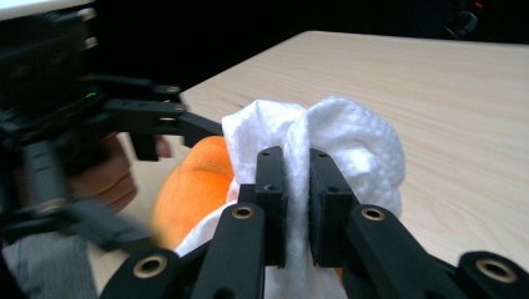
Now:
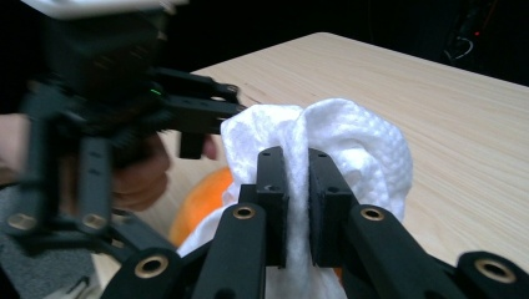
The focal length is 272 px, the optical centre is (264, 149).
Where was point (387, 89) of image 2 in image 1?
[374, 74]
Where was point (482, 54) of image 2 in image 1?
[487, 24]
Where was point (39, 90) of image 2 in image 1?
out of view
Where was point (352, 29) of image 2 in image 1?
[345, 23]
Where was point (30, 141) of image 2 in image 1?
out of view
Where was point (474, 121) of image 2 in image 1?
[466, 90]
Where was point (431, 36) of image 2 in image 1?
[428, 16]
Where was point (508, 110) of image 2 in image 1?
[502, 73]
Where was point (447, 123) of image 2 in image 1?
[437, 97]
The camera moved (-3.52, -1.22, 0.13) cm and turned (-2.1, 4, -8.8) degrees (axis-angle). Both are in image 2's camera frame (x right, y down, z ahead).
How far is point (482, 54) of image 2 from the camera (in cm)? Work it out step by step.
In image 1: (487, 24)
Lens distortion: small
Without the rotation = (487, 24) rotated by (2.1, -4, 8.8) degrees = (476, 52)
Disparity in x = 476 - 482 = -6 px, too small to triangulate
Depth ≈ 167.0 cm
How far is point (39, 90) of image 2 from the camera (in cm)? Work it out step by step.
In image 1: out of view, so can't triangulate
Depth ≈ 13.2 cm
